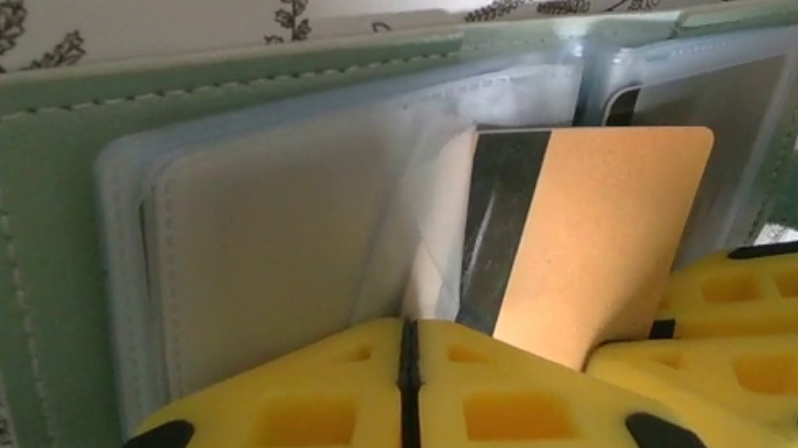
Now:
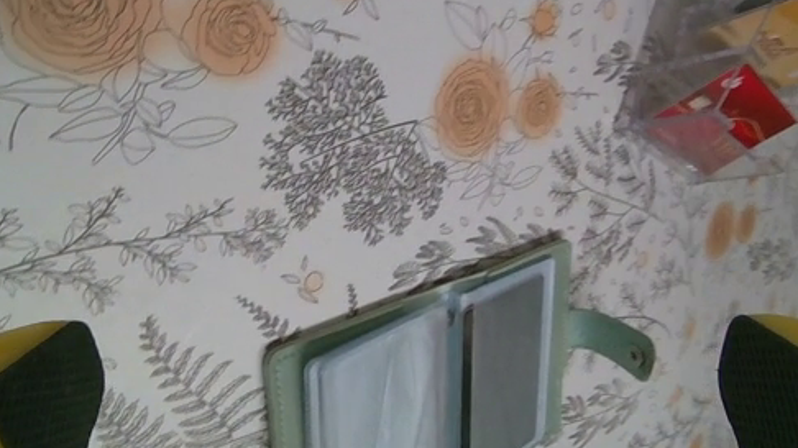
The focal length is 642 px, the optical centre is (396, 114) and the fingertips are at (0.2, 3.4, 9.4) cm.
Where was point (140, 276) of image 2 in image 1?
out of view
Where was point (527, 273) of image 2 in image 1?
[758, 41]
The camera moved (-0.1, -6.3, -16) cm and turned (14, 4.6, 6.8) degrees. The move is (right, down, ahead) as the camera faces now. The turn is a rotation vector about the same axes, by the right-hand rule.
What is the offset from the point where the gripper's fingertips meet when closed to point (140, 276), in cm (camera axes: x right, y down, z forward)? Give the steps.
In image 1: out of view, so can't triangulate
Depth by eye ≈ 18.1 cm
Right of the camera = (x − centre x) × depth / focal length = (140 − 396) × 18.1 / 642 = -7.2 cm
Down from the camera = (y − centre y) × depth / focal length = (276 − 114) × 18.1 / 642 = 4.6 cm
Offset = (right, down, depth) − fingertips = (-7.2, 4.6, 18.1) − (0.2, 3.4, 9.4) = (-7.4, 1.2, 8.7) cm
Between the fingers? no
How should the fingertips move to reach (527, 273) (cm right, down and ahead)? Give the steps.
In image 1: (758, 41)
Lens distortion: small
Without the rotation = (758, 41) rotated by (-14, -4.6, -6.8) degrees = (690, 160)
Shift in x = 690 − 527 = 163 px
Pixels from centre = 690 − 396 = 294 px
Depth = (focal length × move right − pixels from centre × move ahead) / shift = (642 × (-0.1) − 294 × (-16)) / 163 = (-64.2 − (-4704)) / 163 = 4639.8 / 163 = 28.5 cm
Right of the camera = (x − centre x) × depth / focal length = (527 − 396) × 28.5 / 642 = 5.8 cm
Down from the camera = (y − centre y) × depth / focal length = (273 − 114) × 28.5 / 642 = 7.1 cm
Offset = (right, down, depth) − fingertips = (5.8, 7.1, 28.5) − (0.2, 3.4, 9.4) = (5.6, 3.7, 19.1) cm
Between the fingers? no
